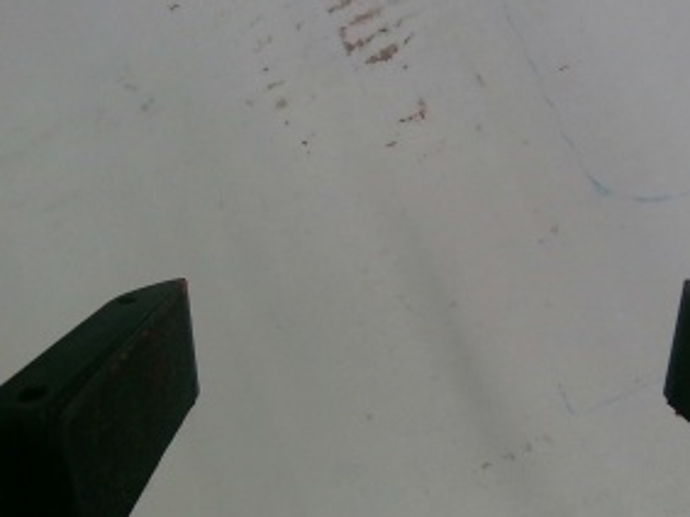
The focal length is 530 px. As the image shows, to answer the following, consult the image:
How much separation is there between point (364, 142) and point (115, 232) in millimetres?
130

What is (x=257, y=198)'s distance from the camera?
260 millimetres

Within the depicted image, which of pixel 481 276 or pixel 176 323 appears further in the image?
pixel 481 276

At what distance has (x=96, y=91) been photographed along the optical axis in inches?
10.88

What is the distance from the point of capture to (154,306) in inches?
3.33

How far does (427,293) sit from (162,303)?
17.3 centimetres

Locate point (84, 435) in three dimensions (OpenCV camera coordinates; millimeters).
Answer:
(-30, 21, 63)

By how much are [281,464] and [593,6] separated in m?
0.261

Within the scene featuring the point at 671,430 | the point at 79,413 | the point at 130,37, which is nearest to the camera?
the point at 79,413

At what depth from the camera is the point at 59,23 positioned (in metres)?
0.282

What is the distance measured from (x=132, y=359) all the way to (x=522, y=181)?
208 millimetres

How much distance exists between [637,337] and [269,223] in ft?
0.585

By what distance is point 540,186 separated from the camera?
0.241 meters

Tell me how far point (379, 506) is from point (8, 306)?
0.681 feet

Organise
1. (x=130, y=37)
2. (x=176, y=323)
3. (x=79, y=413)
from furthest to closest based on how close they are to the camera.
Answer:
1. (x=130, y=37)
2. (x=176, y=323)
3. (x=79, y=413)

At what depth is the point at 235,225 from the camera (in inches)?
10.26

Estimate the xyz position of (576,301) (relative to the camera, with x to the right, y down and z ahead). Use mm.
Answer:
(106, 20, 235)

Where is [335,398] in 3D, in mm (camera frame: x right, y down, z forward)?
(-4, 66, 247)

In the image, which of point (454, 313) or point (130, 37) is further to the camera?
point (130, 37)

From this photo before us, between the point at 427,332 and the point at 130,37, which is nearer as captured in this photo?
the point at 427,332

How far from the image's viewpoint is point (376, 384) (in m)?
0.245

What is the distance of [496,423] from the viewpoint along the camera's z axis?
23.6cm

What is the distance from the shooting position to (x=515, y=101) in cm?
24.5
